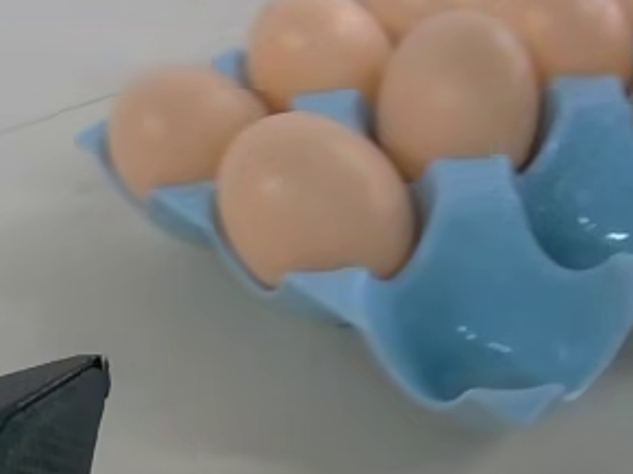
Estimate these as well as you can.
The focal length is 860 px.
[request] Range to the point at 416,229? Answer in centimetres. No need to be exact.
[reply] I'd say 19 centimetres.
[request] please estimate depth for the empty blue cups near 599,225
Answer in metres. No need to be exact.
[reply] Roughly 0.20 metres.
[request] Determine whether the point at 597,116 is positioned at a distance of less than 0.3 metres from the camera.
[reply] yes
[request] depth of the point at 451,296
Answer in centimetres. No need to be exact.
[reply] 18 centimetres from the camera.
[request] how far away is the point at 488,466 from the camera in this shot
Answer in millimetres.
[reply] Approximately 165 millimetres.
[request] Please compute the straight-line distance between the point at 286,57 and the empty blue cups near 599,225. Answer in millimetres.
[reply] It's about 89 millimetres.
